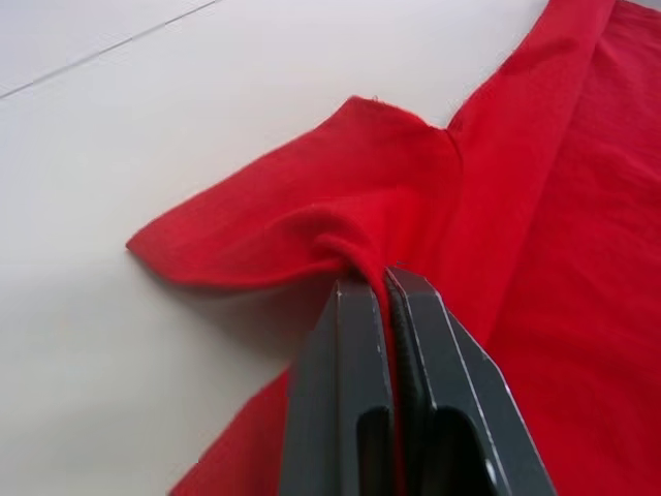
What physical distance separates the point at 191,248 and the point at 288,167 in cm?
4.7

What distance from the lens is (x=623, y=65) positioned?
8.91 inches

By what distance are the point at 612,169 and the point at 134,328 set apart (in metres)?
0.19

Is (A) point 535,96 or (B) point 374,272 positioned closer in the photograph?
(B) point 374,272

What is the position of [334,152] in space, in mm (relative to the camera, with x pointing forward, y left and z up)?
(156, -1, 36)

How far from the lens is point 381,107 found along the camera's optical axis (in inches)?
6.62

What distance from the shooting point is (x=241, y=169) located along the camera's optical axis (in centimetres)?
15.3

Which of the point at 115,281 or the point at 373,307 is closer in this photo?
the point at 373,307

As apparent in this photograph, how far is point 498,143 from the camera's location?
0.17 m

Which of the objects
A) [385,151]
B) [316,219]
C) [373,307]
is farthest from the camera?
[385,151]

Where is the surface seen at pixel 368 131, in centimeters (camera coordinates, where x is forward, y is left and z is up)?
(16.2, -1.5, 4.6)

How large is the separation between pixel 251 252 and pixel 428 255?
5.1cm

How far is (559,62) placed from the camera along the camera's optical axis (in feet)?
0.72

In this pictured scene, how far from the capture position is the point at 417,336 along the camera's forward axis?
0.211 ft

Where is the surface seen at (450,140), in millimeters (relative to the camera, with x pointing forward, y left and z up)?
(163, -48, 43)

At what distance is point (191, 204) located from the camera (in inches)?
5.51

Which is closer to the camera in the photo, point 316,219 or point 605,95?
point 316,219

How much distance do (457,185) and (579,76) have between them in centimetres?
13.2

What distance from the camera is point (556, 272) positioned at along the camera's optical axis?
0.13 m

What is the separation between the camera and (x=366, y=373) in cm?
5.9

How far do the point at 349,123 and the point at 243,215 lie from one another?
0.207 ft

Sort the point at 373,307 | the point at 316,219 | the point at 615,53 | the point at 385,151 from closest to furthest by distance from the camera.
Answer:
1. the point at 373,307
2. the point at 316,219
3. the point at 385,151
4. the point at 615,53

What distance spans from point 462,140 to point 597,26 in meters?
0.16
